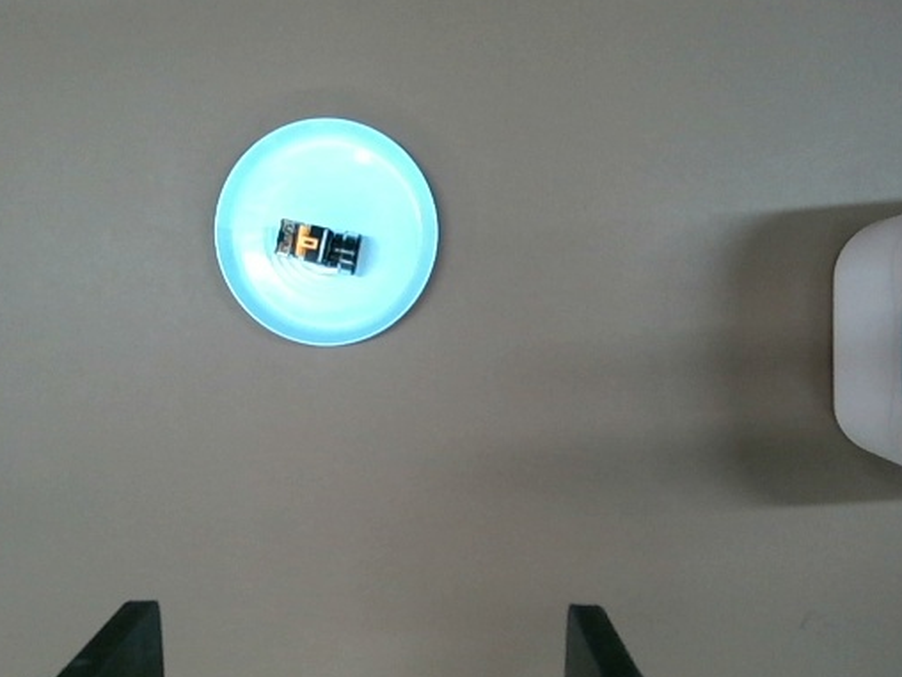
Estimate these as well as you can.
Is the switch at (322,246) left or right of the robot hand?
A) right
B) left
Answer: B) left
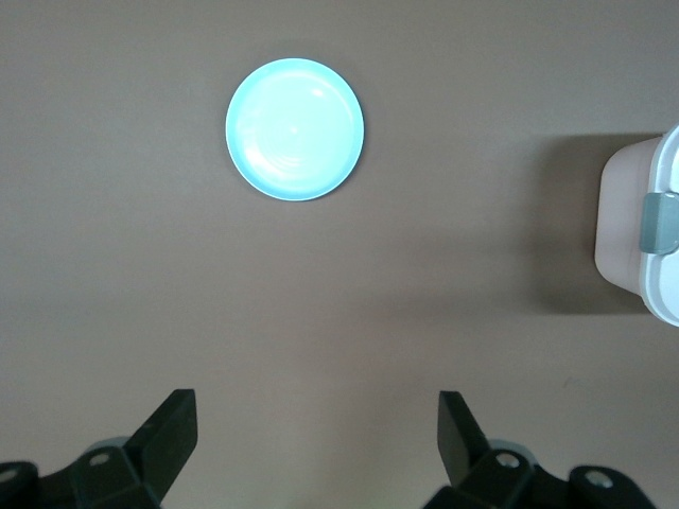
Is the white box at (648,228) left or right of the robot hand?
A) left
B) right
Answer: B) right
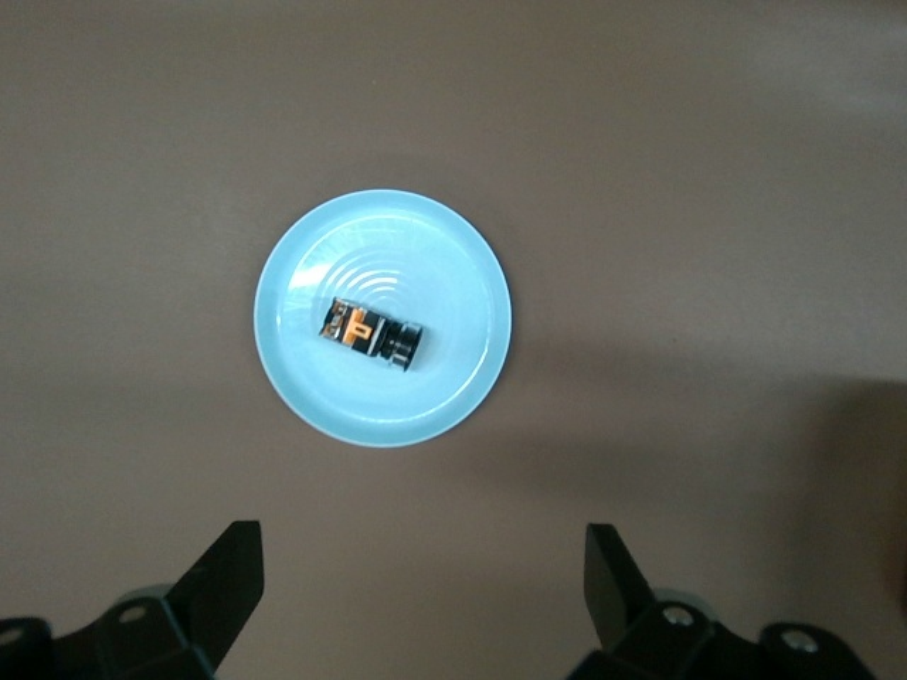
Is the blue plate at (384,411) left or right of the robot hand?
A) right
B) left
Answer: B) left
